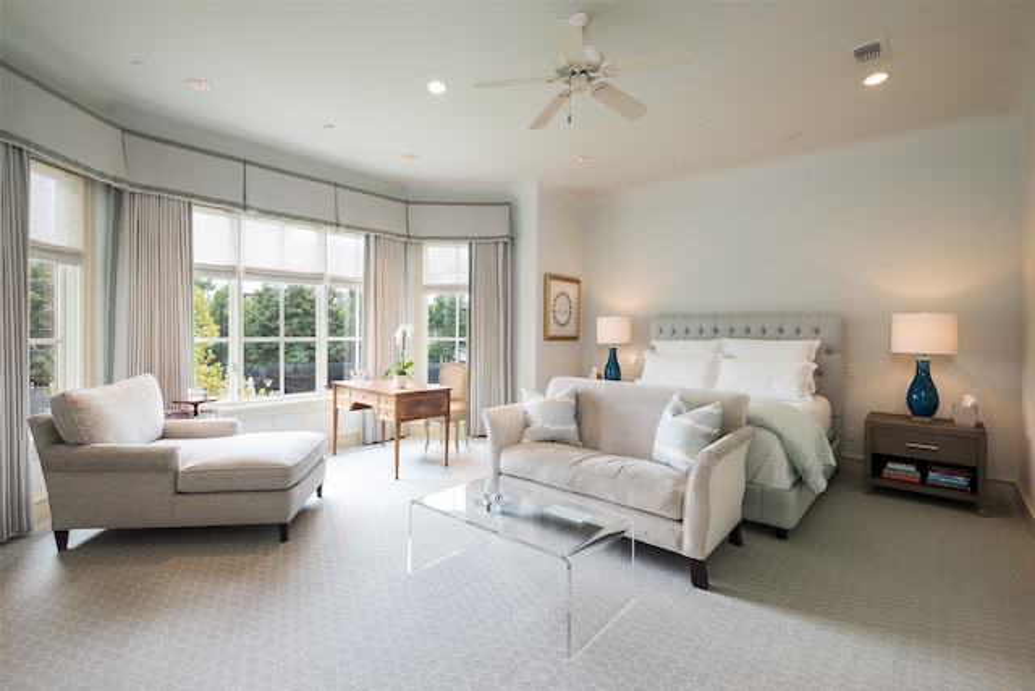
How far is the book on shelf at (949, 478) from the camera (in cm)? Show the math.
Opposite edges: (926, 473), (972, 481)
Actual size ≈ 32.7 cm
Apparent size = √((972 − 926)² + (481 − 473)²) = 47 px
Focal length ≈ 490 px
Distance from the camera = focal length × actual size / apparent size = 490 × 32.7 / 47 = 340.9 cm
